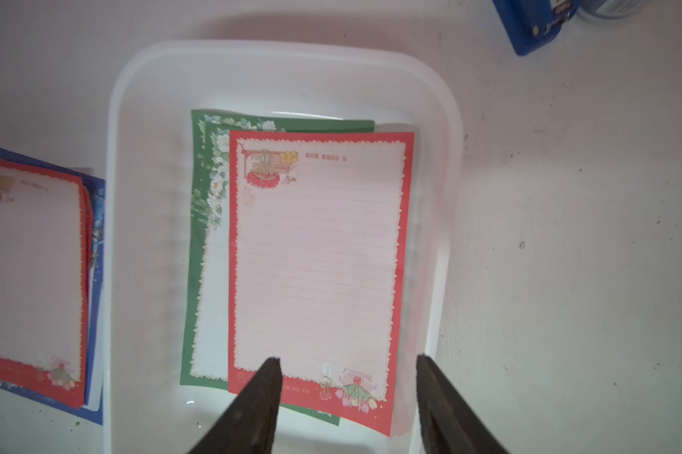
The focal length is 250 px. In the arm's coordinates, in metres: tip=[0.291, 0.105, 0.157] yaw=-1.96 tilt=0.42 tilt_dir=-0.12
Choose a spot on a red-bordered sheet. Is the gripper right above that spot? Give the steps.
Red-bordered sheet: pixel (318, 197)
Spot straight below the gripper: (371, 274)
Error right in the picture ≈ -0.051 m
Error up in the picture ≈ 0.068 m
Picture right, in the arm's axes = (cos(yaw), sin(yaw)) = (cos(-1.96), sin(-1.96)) = (-0.379, -0.925)
Picture up, in the arm's axes = (-sin(yaw), cos(yaw)) = (0.925, -0.379)
Move = error right * picture right + error up * picture up = -0.051 * (-0.379, -0.925) + 0.068 * (0.925, -0.379) = (0.082, 0.021) m
Target = tip + move = (0.291, 0.105) + (0.082, 0.021) = (0.373, 0.126) m
Length of the move = sqrt(0.082^2 + 0.021^2) = 0.085 m
Lined up (within 0.02 m)? 0.085 >= 0.02, so no
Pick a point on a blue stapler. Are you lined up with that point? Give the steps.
Blue stapler: pixel (533, 19)
Spot straight below the gripper: (371, 274)
Error right in the picture ≈ 0.123 m
Error up in the picture ≈ 0.192 m
Picture right, in the arm's axes = (cos(yaw), sin(yaw)) = (cos(-1.96), sin(-1.96)) = (-0.379, -0.925)
Picture up, in the arm's axes = (-sin(yaw), cos(yaw)) = (0.925, -0.379)
Move = error right * picture right + error up * picture up = 0.123 * (-0.379, -0.925) + 0.192 * (0.925, -0.379) = (0.131, -0.187) m
Target = tip + move = (0.291, 0.105) + (0.131, -0.187) = (0.422, -0.082) m
Length of the move = sqrt(0.131^2 + (-0.187)^2) = 0.228 m
Lined up (within 0.02 m)? 0.228 >= 0.02, so no
